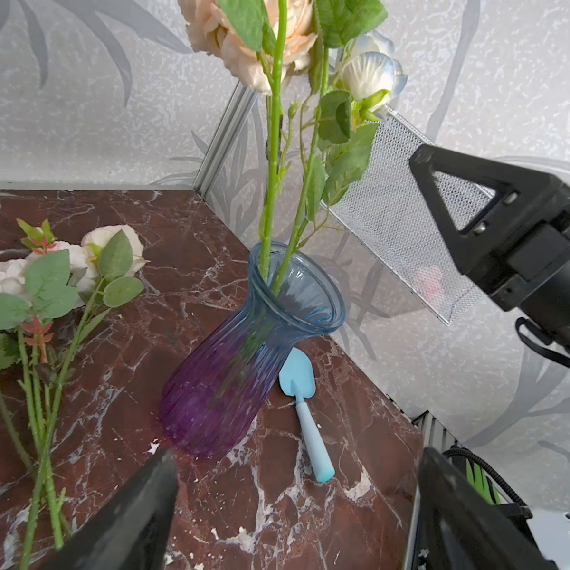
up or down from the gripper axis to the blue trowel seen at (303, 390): down
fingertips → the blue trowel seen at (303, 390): 43 cm
